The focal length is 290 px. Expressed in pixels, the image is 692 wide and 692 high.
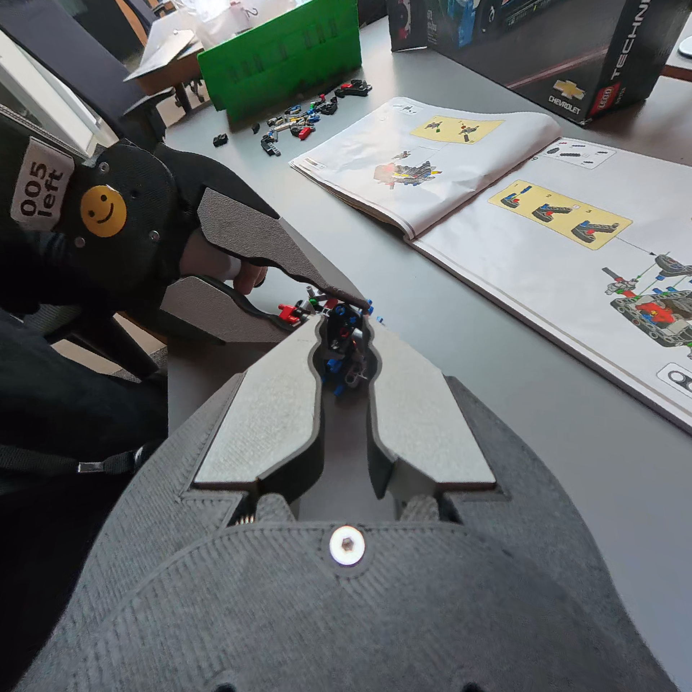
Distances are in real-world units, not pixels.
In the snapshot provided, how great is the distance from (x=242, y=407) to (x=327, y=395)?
13.5 centimetres

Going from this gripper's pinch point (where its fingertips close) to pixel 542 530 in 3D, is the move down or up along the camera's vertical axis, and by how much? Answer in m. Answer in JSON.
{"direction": "down", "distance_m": 0.049}

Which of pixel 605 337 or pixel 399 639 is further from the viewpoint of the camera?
pixel 605 337

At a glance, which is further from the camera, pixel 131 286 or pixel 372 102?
pixel 372 102

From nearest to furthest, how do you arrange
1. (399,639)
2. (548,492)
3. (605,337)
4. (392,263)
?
1. (399,639)
2. (548,492)
3. (605,337)
4. (392,263)

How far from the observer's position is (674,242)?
201mm

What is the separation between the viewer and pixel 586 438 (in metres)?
0.161

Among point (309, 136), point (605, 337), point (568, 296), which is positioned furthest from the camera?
point (309, 136)

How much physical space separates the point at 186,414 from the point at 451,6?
0.630m

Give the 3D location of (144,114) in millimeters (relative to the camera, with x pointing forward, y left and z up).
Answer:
(1101, 765, 878)

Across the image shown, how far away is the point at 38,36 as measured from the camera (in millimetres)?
1007

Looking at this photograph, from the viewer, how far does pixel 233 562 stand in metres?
0.047

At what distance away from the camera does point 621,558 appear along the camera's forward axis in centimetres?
13.3

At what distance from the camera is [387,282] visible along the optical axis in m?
0.257

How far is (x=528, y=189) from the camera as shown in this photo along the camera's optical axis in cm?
26.2

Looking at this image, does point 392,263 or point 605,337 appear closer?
point 605,337

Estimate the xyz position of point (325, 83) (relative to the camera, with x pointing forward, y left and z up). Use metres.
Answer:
(0.543, 0.039, 0.491)

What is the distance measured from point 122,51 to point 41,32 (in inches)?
225.76

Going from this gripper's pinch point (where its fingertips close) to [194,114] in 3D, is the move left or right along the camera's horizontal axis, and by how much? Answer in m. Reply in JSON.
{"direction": "left", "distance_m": 0.346}

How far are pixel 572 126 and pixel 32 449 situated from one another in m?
0.545

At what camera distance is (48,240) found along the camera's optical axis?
271 millimetres

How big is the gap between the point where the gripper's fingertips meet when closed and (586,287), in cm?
17.5

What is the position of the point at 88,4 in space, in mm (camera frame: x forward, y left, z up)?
(4630, 4101, 5440)

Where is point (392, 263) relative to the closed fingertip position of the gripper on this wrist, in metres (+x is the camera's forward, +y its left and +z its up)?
(0.115, -0.043, 0.062)

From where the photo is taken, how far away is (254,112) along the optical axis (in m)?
0.556

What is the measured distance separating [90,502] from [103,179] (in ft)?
0.697

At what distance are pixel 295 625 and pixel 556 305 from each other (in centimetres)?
22.9
